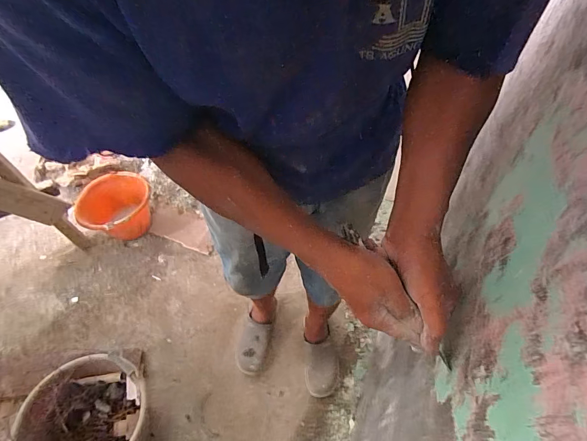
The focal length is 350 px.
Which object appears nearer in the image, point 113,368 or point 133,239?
point 113,368

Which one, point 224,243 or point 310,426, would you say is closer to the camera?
point 224,243

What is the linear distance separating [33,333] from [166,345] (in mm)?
420

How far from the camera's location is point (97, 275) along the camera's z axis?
4.097ft

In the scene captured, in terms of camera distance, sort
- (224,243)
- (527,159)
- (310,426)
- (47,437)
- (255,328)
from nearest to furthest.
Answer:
(527,159) → (224,243) → (47,437) → (310,426) → (255,328)

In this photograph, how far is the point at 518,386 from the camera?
0.778 feet

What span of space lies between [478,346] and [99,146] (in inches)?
15.62

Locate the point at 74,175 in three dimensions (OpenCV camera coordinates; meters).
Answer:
(-0.855, -0.175, 1.366)

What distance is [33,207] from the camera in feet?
3.58

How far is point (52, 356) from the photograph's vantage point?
1.06 metres

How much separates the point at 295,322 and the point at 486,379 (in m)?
0.90

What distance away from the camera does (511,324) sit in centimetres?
27.5

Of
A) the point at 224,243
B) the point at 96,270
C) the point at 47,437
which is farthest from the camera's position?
the point at 96,270

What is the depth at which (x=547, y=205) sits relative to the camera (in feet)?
0.92

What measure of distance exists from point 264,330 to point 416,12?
38.88 inches

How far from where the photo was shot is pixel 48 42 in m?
0.25

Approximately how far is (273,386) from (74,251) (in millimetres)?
888

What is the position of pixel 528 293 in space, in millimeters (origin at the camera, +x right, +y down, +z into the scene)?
(177, 55, 262)

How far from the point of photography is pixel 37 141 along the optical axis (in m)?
0.31

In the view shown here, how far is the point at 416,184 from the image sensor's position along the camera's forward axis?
37.4 cm

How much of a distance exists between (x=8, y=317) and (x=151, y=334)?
47.8 centimetres

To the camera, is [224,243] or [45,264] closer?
[224,243]

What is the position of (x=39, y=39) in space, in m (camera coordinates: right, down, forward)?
(-0.176, -0.125, 0.242)
